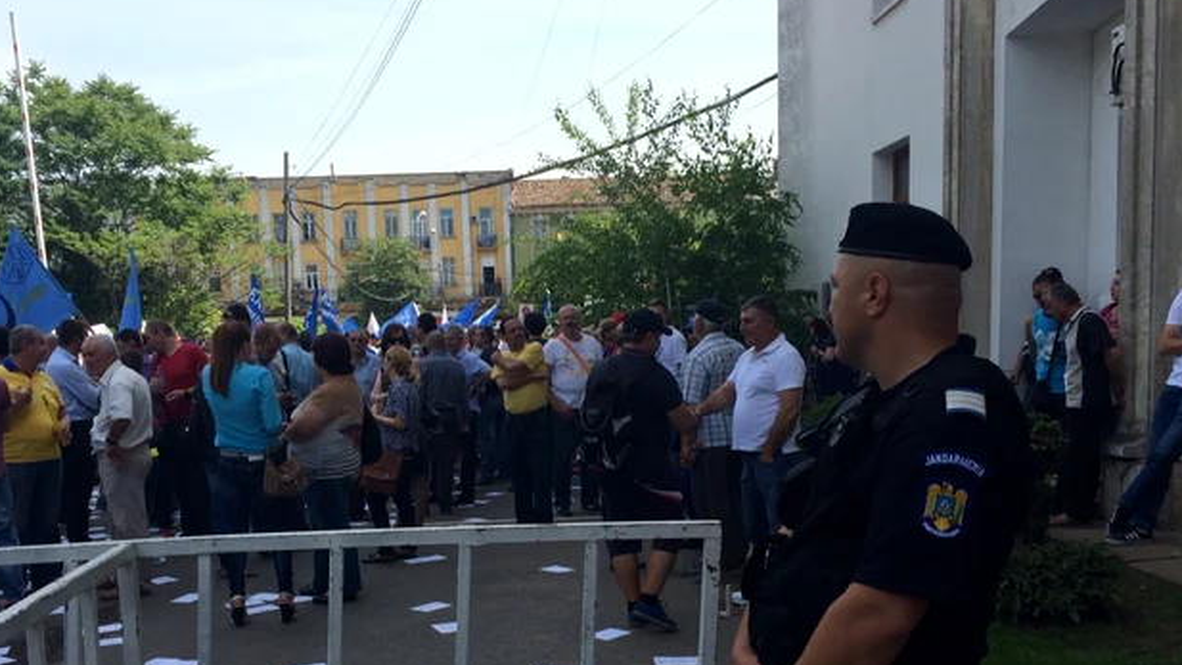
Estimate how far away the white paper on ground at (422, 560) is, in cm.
983.6
